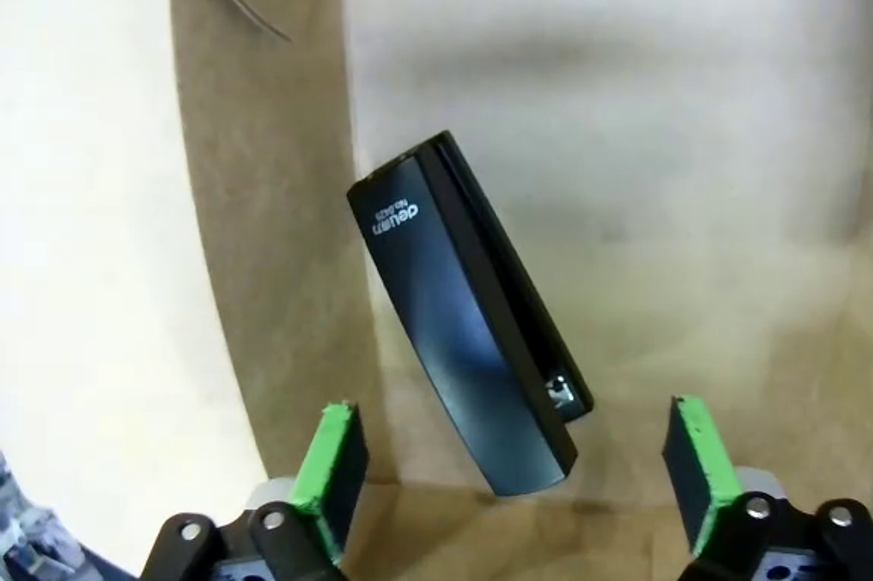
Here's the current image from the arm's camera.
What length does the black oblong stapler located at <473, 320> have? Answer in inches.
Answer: Roughly 4.5 inches.
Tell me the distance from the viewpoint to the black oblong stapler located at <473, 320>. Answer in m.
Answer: The depth is 0.166 meters.
